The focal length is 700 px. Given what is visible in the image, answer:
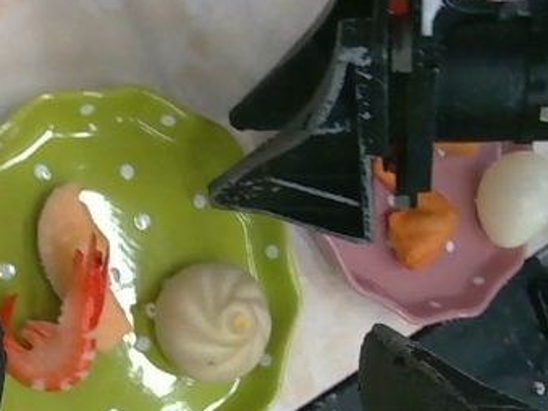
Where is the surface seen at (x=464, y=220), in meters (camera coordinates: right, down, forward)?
(0.120, 0.011, 0.469)

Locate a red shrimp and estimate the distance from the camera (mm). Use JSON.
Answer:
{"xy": [57, 332], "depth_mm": 294}

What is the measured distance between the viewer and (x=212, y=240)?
1.193 feet

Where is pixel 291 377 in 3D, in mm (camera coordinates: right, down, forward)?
(9, 97, 393)

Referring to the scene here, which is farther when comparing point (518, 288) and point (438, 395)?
point (518, 288)

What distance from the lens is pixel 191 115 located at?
1.153ft

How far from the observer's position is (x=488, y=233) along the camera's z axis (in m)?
0.466

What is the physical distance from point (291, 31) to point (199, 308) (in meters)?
0.186

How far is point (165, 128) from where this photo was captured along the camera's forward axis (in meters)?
0.350

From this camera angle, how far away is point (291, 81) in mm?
352

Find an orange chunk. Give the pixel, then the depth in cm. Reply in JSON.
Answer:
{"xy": [421, 227], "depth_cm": 42.4}

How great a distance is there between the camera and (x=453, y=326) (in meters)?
0.466

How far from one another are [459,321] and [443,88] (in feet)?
0.745

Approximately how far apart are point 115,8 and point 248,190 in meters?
0.123

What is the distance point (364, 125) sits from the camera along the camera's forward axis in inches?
10.73

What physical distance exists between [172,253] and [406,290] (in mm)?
159

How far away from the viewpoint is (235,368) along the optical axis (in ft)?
1.073

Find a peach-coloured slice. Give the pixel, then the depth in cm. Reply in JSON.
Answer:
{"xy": [63, 227], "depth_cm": 30.5}

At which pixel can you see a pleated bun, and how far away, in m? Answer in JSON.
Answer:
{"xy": [214, 322], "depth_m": 0.321}

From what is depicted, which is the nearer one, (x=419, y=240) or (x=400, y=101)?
(x=400, y=101)

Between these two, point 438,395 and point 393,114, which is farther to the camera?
point 393,114
